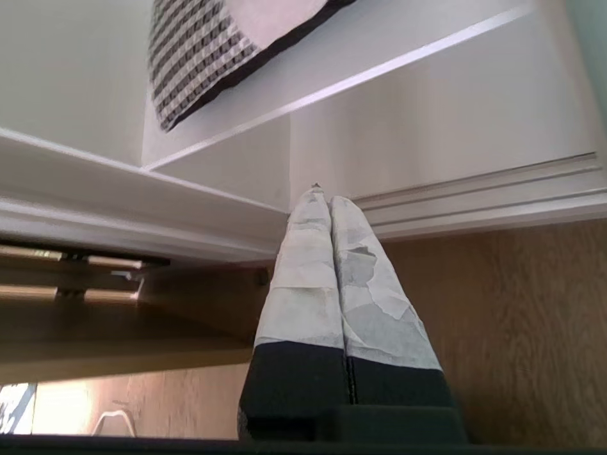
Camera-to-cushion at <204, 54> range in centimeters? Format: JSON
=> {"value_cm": 54.3}
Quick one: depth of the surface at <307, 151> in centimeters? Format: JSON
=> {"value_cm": 113.4}
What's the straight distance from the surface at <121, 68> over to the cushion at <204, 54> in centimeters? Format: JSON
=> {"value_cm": 34.3}
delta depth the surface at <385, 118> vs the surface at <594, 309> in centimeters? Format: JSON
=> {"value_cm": 23.3}
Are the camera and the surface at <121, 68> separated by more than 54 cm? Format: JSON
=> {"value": true}
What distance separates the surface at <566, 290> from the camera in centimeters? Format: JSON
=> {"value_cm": 78.5}
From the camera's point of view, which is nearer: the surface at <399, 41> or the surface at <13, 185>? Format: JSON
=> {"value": "surface at <399, 41>"}
